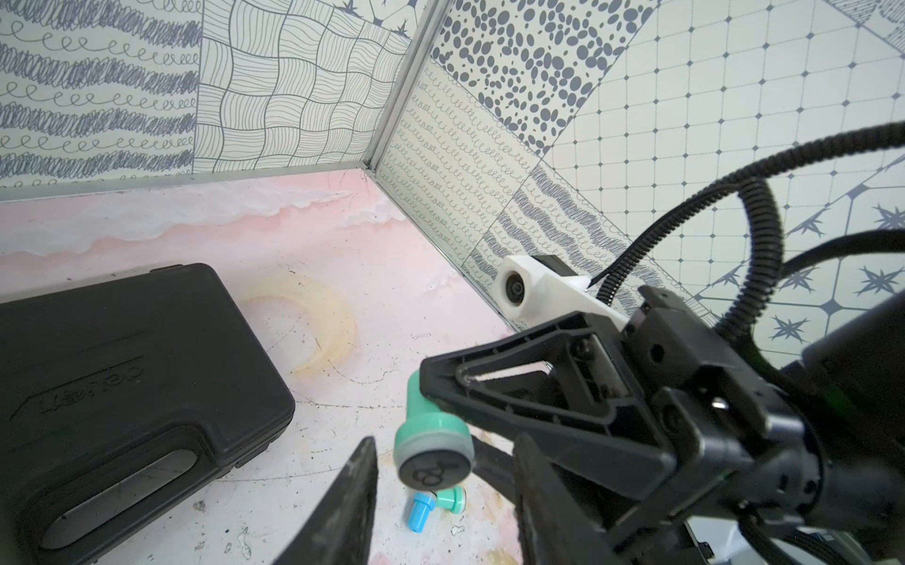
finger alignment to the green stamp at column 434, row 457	Left by 0.4 centimeters and down by 0.5 centimeters
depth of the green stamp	10.0 centimeters
